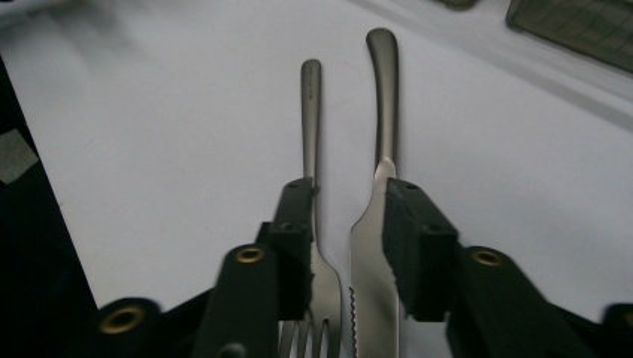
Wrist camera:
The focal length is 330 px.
how far is it pixel (468,284) to pixel (466,136)
A) 2 inches
B) 5 inches
C) 19 inches
D) 9 inches
B
I'd like to know how much farther pixel (290,333) is than pixel (272,269) from where the camera is. Report lengths in inches. Round it.
2 inches.
Which of pixel (550,26) and pixel (468,284) is at the front, depth-wise?
A) pixel (550,26)
B) pixel (468,284)
B
From the camera, how far is pixel (466,136)?
A) 15 inches
B) 22 inches
C) 10 inches
D) 6 inches
D
Please report the distance between the lens and pixel (565,105).
A) 6 inches
B) 12 inches
A
What is the depth value of pixel (251,260)?
A) 3 inches
B) 6 inches
A
Give the 3D distance separating pixel (290,333) and pixel (550,26).
A) 8 inches
B) 16 inches
A
